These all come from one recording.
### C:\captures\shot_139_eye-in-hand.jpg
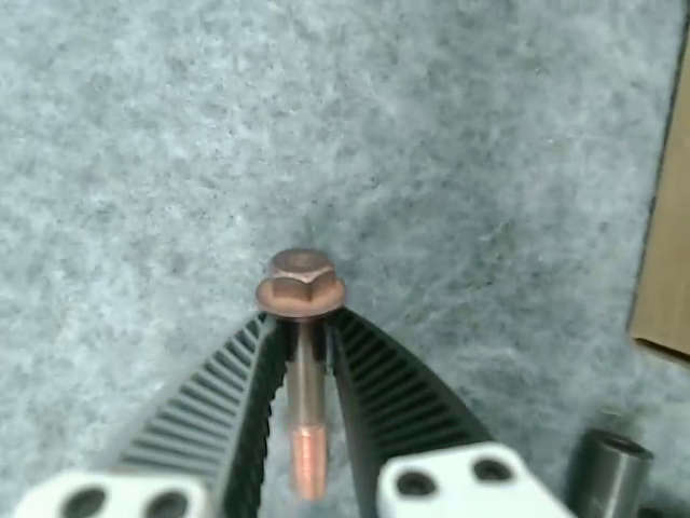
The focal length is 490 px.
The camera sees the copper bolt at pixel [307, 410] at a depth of 124 mm.
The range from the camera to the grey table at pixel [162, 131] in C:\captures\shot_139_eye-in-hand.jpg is 136 mm.
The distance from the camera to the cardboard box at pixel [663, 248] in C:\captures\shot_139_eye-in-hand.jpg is 129 mm.
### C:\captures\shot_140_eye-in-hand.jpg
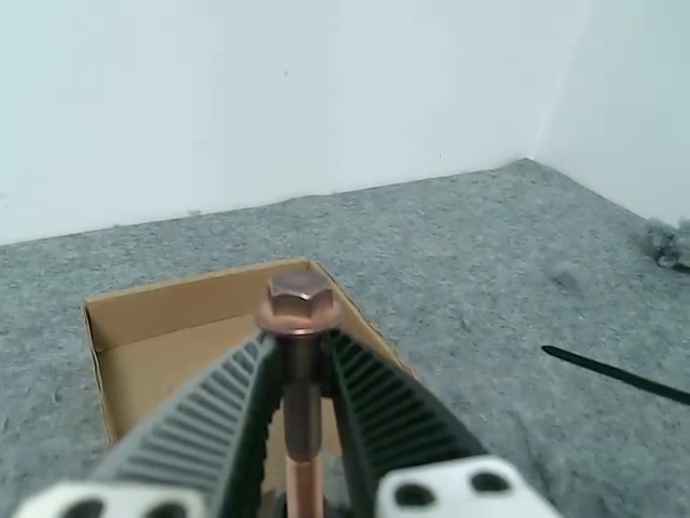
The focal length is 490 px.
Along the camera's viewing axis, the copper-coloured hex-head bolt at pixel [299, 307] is 112 mm out.
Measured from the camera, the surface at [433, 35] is 570 mm away.
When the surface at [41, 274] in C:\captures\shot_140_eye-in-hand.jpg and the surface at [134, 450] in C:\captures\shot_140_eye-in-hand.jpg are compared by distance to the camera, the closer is the surface at [134, 450] in C:\captures\shot_140_eye-in-hand.jpg.
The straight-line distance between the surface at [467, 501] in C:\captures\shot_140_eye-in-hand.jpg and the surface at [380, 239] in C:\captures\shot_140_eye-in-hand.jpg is 421 mm.
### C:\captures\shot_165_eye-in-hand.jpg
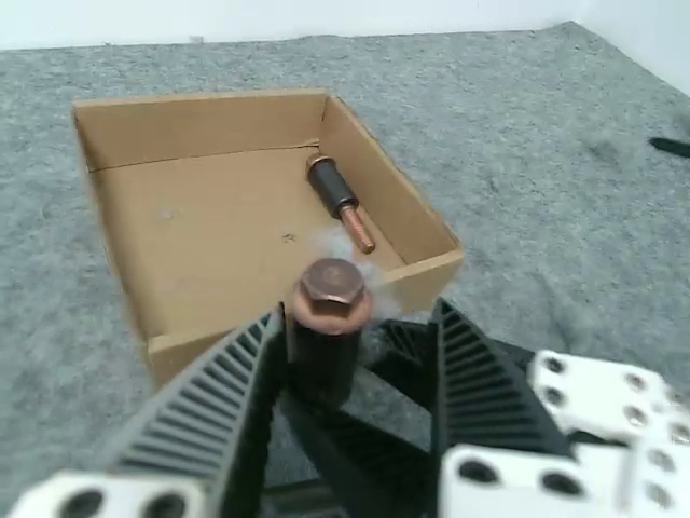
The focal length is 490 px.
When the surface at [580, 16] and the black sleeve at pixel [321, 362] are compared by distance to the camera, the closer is the black sleeve at pixel [321, 362].
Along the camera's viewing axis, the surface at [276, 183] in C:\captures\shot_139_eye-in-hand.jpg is 139 mm out.
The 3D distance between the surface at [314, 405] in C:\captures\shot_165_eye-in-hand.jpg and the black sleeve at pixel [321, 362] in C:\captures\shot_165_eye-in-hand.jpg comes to 18 mm.
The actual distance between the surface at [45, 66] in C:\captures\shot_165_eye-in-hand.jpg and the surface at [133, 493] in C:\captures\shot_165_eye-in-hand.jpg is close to 437 mm.
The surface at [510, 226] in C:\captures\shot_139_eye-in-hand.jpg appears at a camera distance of 143 mm.
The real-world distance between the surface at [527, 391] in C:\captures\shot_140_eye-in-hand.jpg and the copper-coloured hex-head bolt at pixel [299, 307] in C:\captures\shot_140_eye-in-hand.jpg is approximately 242 mm.
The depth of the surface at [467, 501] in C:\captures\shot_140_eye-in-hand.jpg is 68 mm.
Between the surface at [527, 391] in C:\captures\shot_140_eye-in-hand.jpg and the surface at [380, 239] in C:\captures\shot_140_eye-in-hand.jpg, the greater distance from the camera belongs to the surface at [380, 239] in C:\captures\shot_140_eye-in-hand.jpg.
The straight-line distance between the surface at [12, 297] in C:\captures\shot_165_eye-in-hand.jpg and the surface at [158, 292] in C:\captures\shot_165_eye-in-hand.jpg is 65 mm.
